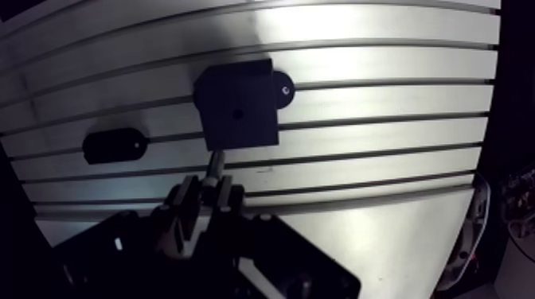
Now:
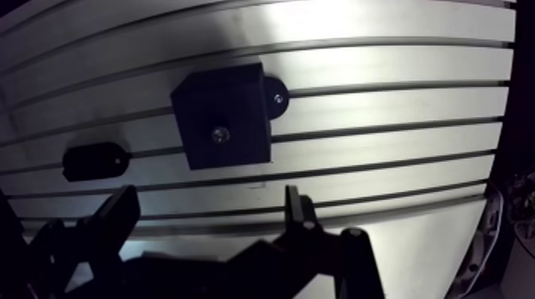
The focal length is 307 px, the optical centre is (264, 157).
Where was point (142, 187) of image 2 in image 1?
[157, 170]
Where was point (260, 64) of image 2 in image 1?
[270, 60]
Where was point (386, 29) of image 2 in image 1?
[383, 31]
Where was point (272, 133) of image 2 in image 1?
[279, 122]
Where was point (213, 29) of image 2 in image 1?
[230, 28]
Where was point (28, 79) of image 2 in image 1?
[52, 68]
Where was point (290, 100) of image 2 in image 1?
[296, 92]
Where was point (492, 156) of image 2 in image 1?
[479, 148]
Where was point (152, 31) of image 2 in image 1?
[174, 27]
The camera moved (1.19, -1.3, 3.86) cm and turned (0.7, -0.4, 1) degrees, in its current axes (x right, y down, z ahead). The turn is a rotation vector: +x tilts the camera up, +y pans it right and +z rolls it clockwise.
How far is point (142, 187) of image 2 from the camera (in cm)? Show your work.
Match in image 1: (157, 170)
Lens distortion: too large to triangulate
Estimated depth ≈ 38.2 cm
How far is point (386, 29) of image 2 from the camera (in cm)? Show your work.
Match in image 1: (383, 31)
Lens distortion: too large to triangulate
Estimated depth ≈ 26.7 cm
